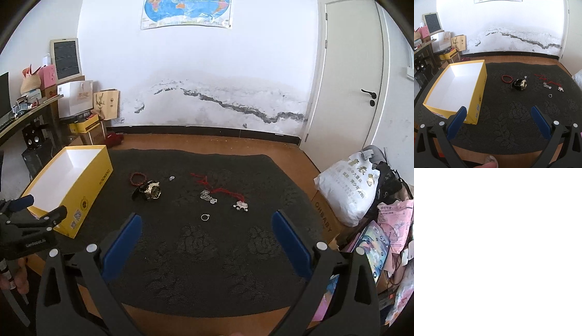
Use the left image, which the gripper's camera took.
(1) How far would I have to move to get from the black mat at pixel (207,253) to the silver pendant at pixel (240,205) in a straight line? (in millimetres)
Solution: 170
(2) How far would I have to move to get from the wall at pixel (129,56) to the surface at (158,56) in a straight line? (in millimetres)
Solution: 341
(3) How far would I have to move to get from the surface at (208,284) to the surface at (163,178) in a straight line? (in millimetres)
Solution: 352
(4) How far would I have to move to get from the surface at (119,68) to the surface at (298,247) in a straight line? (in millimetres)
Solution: 1957
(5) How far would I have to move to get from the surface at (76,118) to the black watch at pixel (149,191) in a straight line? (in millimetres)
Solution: 1307
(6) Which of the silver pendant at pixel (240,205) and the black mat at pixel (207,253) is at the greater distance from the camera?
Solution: silver pendant
